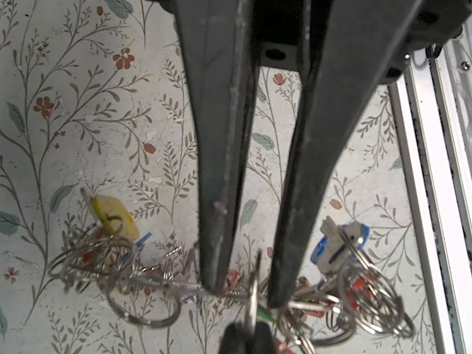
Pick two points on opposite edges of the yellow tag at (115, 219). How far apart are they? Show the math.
Actual span ~ 4.0 cm
Opposite edges: (102, 195), (127, 240)
Span in the image = sqrt((127 - 102)**2 + (240 - 195)**2) = 51 px
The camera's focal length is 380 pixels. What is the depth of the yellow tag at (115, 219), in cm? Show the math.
Depth = focal length * actual span / span in the image = 380 * 4.0 / 51 = 29.8 cm
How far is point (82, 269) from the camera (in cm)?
29.4
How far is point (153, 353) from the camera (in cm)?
28.9
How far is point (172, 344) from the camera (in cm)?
29.2
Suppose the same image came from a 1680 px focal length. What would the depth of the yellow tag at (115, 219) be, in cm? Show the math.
Depth = focal length * actual span / span in the image = 1680 * 4.0 / 51 = 131.8 cm
